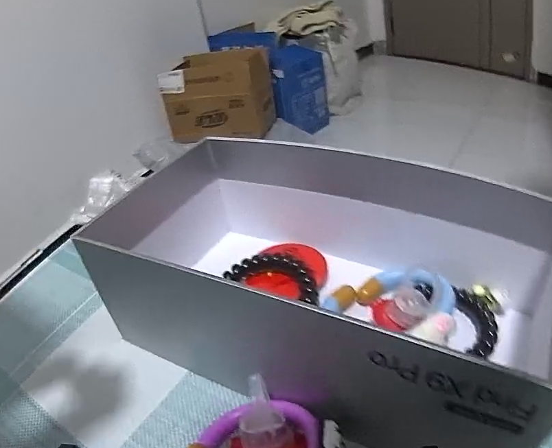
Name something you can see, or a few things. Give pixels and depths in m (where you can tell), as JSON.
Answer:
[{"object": "grey box", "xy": [309, 349], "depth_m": 0.117}, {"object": "dark bead bracelet", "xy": [274, 280]}, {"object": "light blue ring", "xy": [419, 287]}]

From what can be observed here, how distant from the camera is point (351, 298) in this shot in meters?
0.186

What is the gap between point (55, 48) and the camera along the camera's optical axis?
33.85 inches

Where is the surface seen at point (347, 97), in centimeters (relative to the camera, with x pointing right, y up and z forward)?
(26.6, 48.7, 154.8)

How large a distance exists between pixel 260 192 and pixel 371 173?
64 mm

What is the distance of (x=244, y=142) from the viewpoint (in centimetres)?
21.2

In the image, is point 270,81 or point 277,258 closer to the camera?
point 277,258

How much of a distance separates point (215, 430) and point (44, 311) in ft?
0.454

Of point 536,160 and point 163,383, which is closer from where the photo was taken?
point 163,383

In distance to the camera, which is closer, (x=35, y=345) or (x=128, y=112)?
(x=35, y=345)

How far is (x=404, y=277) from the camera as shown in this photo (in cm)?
19.0

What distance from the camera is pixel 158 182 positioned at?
0.646 ft

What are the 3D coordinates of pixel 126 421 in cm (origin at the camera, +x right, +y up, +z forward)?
(-6.1, -7.8, 15.1)

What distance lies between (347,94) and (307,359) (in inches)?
60.77

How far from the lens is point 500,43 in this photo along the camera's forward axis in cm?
191.6

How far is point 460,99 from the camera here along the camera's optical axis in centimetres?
163.9

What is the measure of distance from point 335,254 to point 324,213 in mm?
24

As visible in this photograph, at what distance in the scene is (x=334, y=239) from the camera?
0.704 ft
